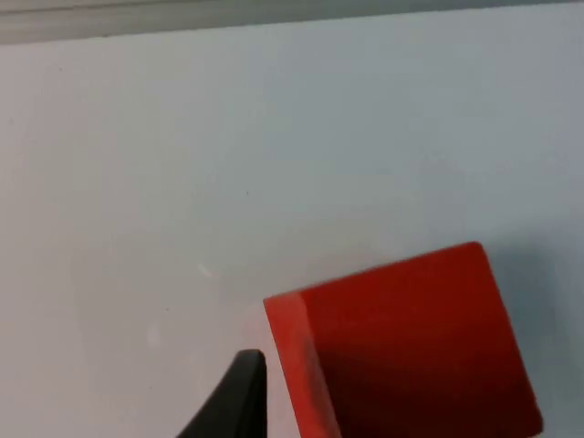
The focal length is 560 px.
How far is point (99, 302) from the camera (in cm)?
16.9
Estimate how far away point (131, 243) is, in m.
0.17
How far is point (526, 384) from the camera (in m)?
0.14
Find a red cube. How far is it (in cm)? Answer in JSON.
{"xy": [401, 343], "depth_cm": 13.3}
